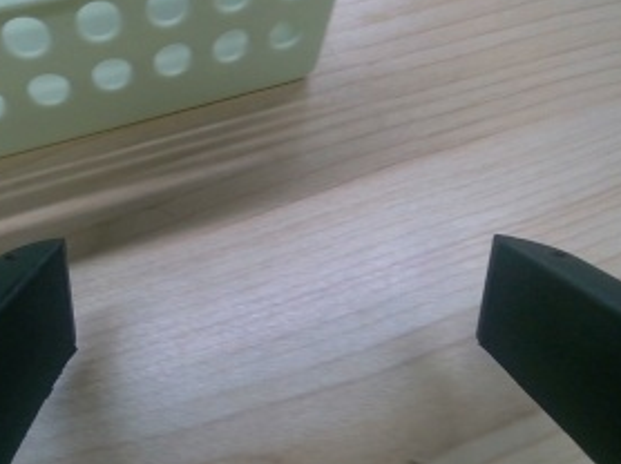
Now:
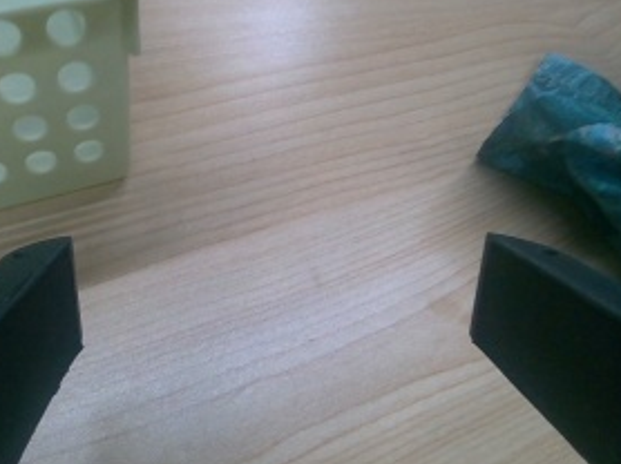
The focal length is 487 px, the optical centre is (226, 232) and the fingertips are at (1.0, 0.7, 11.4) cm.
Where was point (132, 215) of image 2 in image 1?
[326, 120]
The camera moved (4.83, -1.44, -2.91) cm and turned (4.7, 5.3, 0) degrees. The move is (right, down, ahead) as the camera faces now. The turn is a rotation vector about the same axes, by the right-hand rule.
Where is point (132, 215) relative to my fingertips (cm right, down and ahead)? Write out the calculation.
Match in image 1: (326, 120)
Lens distortion: small
Without the rotation = (326, 120) rotated by (-4.7, -5.3, 0) degrees = (279, 163)
Shift in x = 279 - 132 = 147 px
Pixels from centre = 279 - 226 = 53 px
Depth = (focal length · move right - pixels from centre · move ahead) / shift = (487 · 4.83 - 53 · (-2.91)) / 147 = (2352.21 - (-154.23)) / 147 = 2506.44 / 147 = 17.1 cm
Right of the camera = (x - centre x) · depth / focal length = (132 - 226) · 17.1 / 487 = -3.3 cm
Down from the camera = (y - centre y) · depth / focal length = (215 - 232) · 17.1 / 487 = -0.6 cm
From the fingertips = (right, down, depth) - fingertips = (-3.3, -0.6, 17.1) - (1.0, 0.7, 11.4) = (-4.3, -1.3, 5.7) cm
Between the fingers? no
